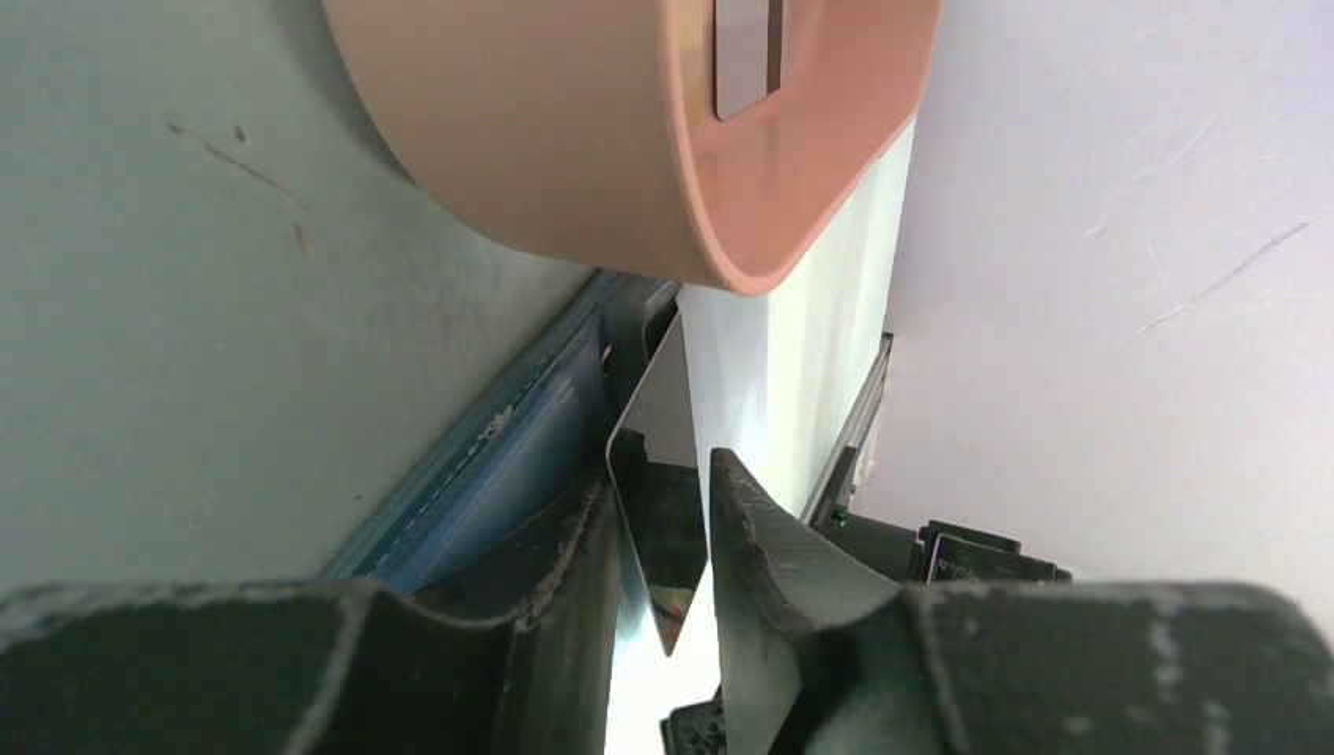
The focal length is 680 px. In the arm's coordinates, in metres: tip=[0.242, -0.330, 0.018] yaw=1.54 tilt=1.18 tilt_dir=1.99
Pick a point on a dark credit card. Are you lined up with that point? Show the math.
Dark credit card: pixel (663, 518)
Spot straight below the gripper: (657, 459)
Offset right in the picture: about -0.003 m
Offset up in the picture: about -0.014 m
Picture right, in the arm's axes = (cos(yaw), sin(yaw)) = (cos(1.54), sin(1.54)) = (0.031, 1.000)
Picture up, in the arm's axes = (-sin(yaw), cos(yaw)) = (-1.000, 0.031)
Move = offset right * picture right + offset up * picture up = -0.003 * (0.031, 1.000) + (-0.014) * (-1.000, 0.031) = (0.014, -0.003) m
Target = tip + move = (0.242, -0.330) + (0.014, -0.003) = (0.256, -0.333) m
Length of the move = sqrt(0.014^2 + (-0.003)^2) = 0.014 m
Lined up (within 0.02 m)? 0.014 < 0.02, so yes
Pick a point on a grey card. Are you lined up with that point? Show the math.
Grey card: pixel (749, 55)
Spot straight below the gripper: (657, 459)
Offset right in the picture: about 0.066 m
Offset up in the picture: about 0.079 m
Picture right, in the arm's axes = (cos(yaw), sin(yaw)) = (cos(1.54), sin(1.54)) = (0.031, 1.000)
Picture up, in the arm's axes = (-sin(yaw), cos(yaw)) = (-1.000, 0.031)
Move = offset right * picture right + offset up * picture up = 0.066 * (0.031, 1.000) + 0.079 * (-1.000, 0.031) = (-0.077, 0.068) m
Target = tip + move = (0.242, -0.330) + (-0.077, 0.068) = (0.165, -0.262) m
Length of the move = sqrt((-0.077)^2 + 0.068^2) = 0.103 m
Lined up (within 0.02 m)? 0.103 >= 0.02, so no
